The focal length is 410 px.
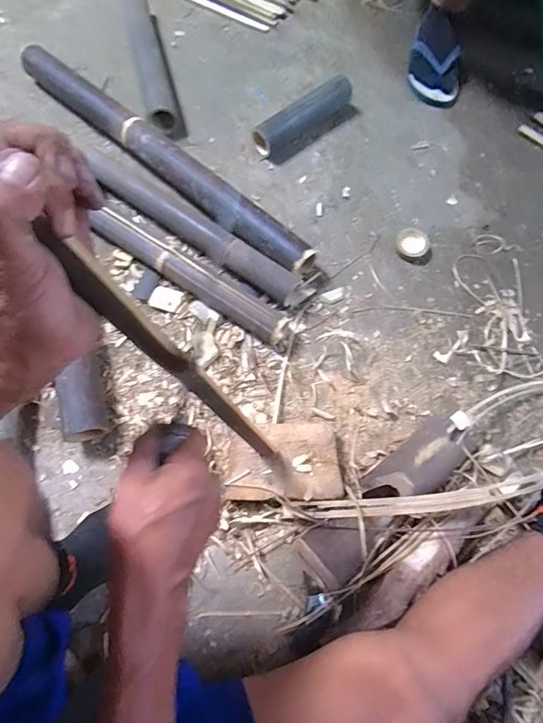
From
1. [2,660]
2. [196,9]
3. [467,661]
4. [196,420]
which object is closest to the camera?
[2,660]

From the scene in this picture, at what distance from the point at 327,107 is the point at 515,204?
1.428 ft

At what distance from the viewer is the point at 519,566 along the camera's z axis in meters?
0.508

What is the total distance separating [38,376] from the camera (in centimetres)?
24.7

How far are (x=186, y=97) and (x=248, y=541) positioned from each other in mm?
897

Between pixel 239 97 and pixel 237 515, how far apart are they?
0.873 m

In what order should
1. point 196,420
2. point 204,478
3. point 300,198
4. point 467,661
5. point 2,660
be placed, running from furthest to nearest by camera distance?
point 300,198, point 196,420, point 467,661, point 204,478, point 2,660

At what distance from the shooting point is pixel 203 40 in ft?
3.220

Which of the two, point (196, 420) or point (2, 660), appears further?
point (196, 420)

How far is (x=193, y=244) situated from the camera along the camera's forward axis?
0.771 metres

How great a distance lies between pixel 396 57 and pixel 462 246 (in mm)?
516

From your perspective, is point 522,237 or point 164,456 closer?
point 164,456

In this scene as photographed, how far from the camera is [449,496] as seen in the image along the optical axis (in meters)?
0.551

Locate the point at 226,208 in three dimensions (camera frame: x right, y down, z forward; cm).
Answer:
(-8.2, -28.2, 75.2)

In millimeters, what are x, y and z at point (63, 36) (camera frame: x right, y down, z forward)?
(-517, -809, 1012)

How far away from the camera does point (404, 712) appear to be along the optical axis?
14.76 inches

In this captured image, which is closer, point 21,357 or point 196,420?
point 21,357

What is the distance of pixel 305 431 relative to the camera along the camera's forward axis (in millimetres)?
622

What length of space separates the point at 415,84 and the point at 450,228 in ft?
1.255

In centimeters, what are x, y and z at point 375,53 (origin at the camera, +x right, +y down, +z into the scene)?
(24.5, -72.2, 95.5)

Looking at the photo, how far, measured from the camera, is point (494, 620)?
1.497 feet

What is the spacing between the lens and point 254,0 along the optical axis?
1001 millimetres

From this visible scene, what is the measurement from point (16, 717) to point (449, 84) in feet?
3.995
